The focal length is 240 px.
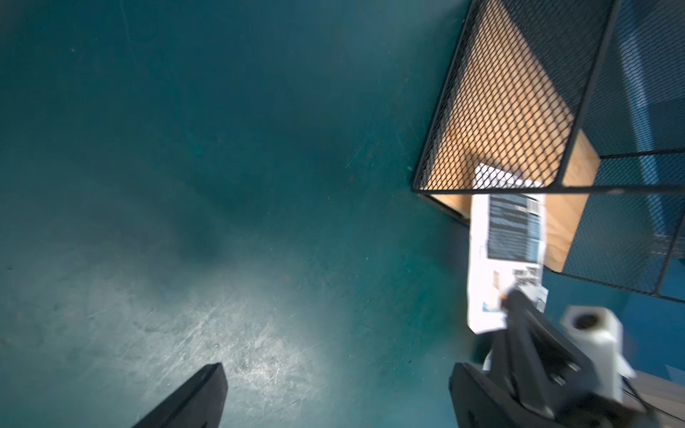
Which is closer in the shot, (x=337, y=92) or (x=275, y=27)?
(x=275, y=27)

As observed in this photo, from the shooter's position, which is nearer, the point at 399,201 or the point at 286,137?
the point at 286,137

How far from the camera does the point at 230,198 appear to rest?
0.438 feet

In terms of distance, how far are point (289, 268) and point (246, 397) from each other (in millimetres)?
85

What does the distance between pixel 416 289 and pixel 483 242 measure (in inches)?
2.59

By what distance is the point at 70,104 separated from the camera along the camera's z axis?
0.10 meters

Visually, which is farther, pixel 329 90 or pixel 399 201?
pixel 399 201

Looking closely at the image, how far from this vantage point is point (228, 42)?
0.12 meters

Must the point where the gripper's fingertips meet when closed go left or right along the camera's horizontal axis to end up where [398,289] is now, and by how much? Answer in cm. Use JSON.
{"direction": "right", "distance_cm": 4.9}

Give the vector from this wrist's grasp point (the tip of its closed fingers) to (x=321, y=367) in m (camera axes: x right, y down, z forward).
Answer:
(-0.013, 0.051, 0.085)

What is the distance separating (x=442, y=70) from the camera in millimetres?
185

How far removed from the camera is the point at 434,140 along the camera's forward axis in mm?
185

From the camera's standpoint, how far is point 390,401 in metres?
0.22

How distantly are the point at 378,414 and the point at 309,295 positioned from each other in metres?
0.14

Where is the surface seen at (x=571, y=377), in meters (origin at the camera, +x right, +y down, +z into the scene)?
(0.166, 0.103, 0.170)

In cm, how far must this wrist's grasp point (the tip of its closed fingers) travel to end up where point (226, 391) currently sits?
4.6

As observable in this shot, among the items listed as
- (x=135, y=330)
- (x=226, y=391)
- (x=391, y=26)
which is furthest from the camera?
(x=391, y=26)

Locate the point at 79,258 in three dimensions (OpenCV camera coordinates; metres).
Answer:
(-0.120, 0.015, 0.110)

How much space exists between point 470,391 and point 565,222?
334 mm

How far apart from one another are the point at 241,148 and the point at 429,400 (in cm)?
28.3

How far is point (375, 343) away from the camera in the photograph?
0.661 ft

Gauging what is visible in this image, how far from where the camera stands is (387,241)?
0.619ft

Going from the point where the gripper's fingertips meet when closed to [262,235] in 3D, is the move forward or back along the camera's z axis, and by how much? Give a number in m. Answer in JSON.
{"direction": "forward", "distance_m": 0.050}

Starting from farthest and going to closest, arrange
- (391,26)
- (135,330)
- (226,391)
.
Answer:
(391,26), (135,330), (226,391)

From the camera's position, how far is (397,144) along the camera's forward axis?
178mm

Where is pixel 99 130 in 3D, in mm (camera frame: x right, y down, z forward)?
(-106, -38, 106)

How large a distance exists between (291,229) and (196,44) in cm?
10.1
